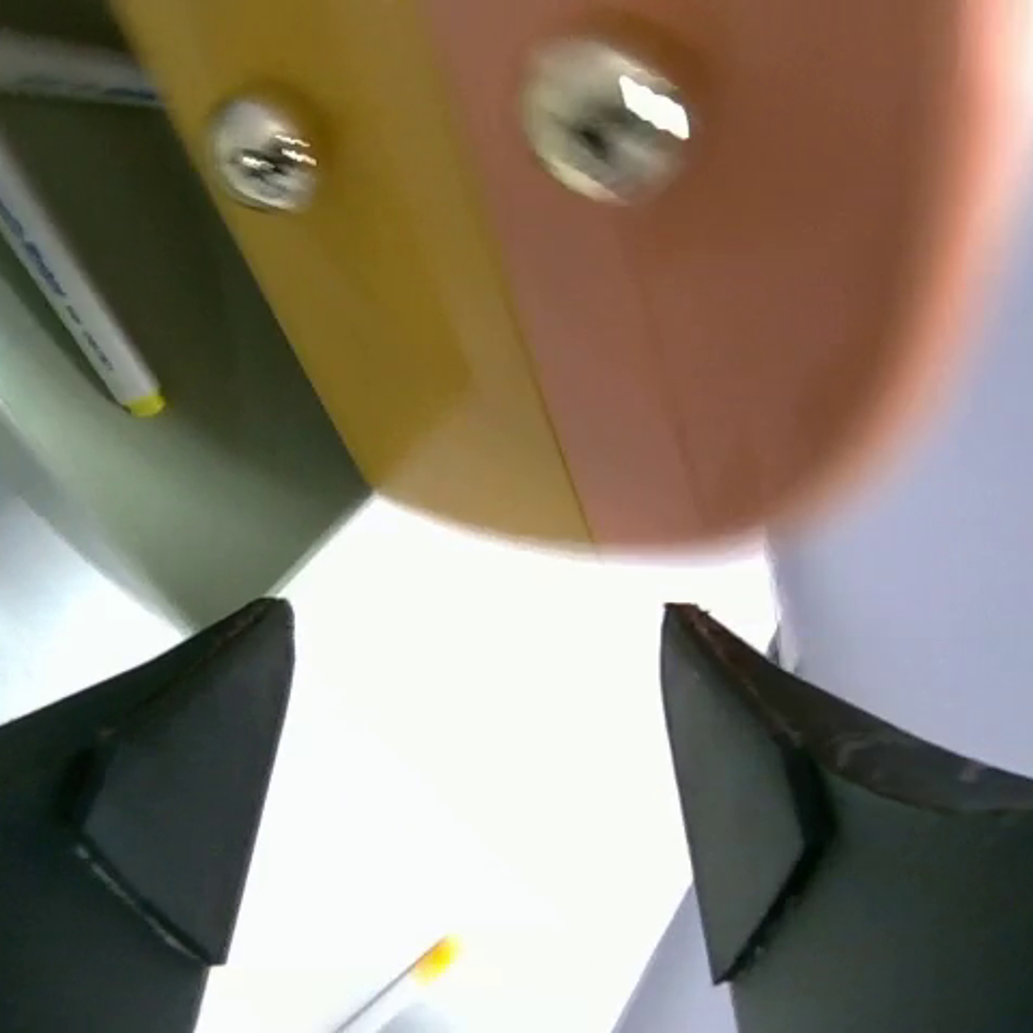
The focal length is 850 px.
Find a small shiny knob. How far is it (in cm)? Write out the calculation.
Position in the image: (607, 119)
Edges: (524, 95), (684, 148)
Apparent size = sqrt((684 - 524)^2 + (148 - 95)^2) = 169 px
Actual size: about 2.4 cm
Distance from the camera = focal length * actual size / apparent size = 850 * 2.4 / 169 = 12.1 cm
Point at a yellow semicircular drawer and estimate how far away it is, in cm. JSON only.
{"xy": [381, 280], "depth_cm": 18.0}
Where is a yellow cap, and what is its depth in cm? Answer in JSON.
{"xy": [435, 963], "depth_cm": 48.6}
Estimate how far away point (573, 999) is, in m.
0.63
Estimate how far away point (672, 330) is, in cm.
14.7
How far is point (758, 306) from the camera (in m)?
0.13
